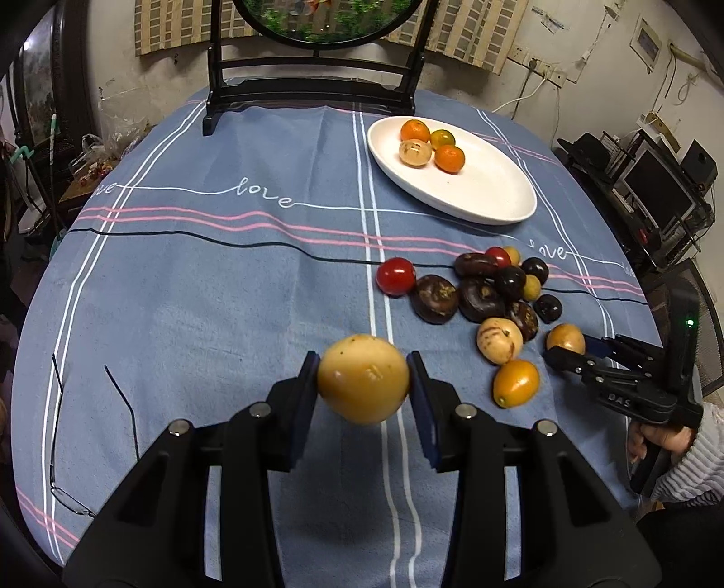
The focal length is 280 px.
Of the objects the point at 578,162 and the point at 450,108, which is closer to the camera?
the point at 450,108

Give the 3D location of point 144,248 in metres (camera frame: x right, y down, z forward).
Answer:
(-0.212, -0.038, 0.208)

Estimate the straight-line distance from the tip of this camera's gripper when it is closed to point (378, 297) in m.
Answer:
0.11

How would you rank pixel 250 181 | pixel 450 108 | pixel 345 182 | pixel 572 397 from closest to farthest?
pixel 572 397 < pixel 250 181 < pixel 345 182 < pixel 450 108

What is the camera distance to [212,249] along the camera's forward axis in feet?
0.73

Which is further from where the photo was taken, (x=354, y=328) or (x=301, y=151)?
(x=301, y=151)

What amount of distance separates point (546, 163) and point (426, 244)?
44.3 cm

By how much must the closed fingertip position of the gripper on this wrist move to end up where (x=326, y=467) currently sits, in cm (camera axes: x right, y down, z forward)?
(-2.3, 8.2, 2.0)

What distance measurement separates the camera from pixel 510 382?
0.594 feet

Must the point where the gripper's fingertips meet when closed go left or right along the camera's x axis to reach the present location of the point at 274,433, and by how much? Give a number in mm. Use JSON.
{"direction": "left", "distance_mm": 26}

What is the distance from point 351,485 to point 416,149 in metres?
0.36

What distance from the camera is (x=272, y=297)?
0.21 meters

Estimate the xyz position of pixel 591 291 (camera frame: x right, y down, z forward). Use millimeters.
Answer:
(320, 7, 289)

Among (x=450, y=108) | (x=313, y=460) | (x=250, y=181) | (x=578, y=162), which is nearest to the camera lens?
(x=313, y=460)

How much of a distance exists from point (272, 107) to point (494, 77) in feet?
3.32

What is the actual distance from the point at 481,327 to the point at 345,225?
6.33 inches

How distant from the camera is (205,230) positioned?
23.2 centimetres

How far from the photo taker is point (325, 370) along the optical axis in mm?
106

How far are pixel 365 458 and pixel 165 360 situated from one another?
6.26 inches

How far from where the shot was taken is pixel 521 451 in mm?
64

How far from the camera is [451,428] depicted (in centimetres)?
7.3

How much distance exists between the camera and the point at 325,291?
0.739 feet

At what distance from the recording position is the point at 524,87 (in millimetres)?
837

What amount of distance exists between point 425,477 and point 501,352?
0.371 feet

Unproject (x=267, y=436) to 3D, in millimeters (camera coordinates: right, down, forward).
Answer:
(-28, 45, 71)

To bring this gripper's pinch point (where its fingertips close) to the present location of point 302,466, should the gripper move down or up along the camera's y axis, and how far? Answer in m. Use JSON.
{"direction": "down", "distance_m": 0.080}

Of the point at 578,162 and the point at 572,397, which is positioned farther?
the point at 578,162
